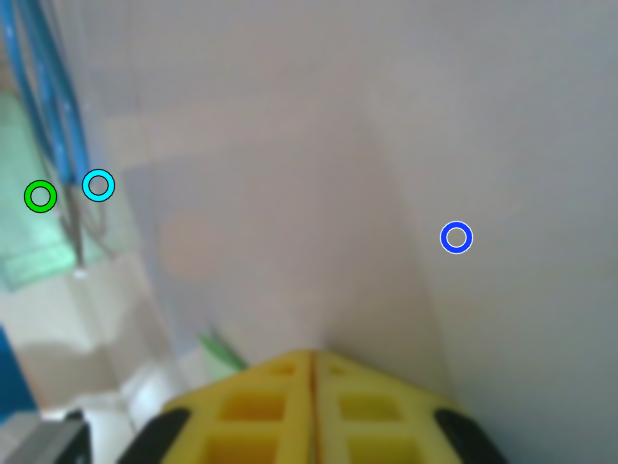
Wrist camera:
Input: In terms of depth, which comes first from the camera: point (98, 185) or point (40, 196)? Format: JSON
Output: {"value": "point (98, 185)"}
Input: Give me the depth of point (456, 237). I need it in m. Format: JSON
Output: {"value_m": 0.054}
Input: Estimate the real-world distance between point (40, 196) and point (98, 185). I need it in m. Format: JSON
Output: {"value_m": 0.314}
